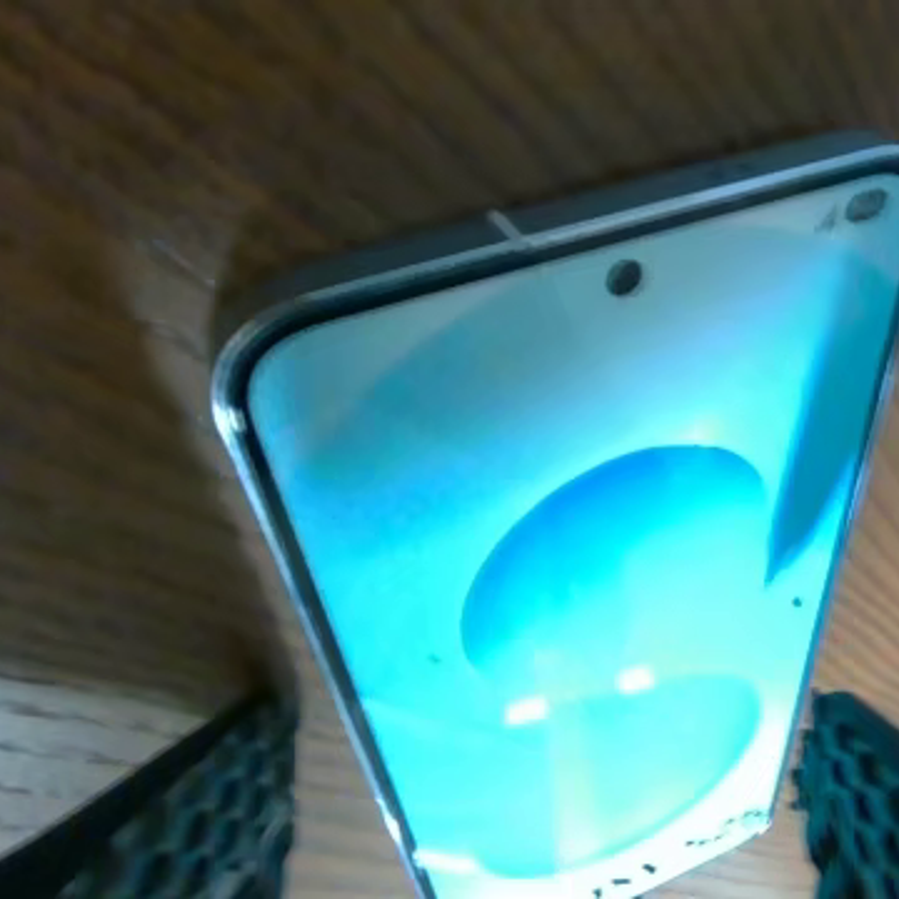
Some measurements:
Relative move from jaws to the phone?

right: 0.2 centimetres, up: 4.3 centimetres and back: 0.1 centimetres

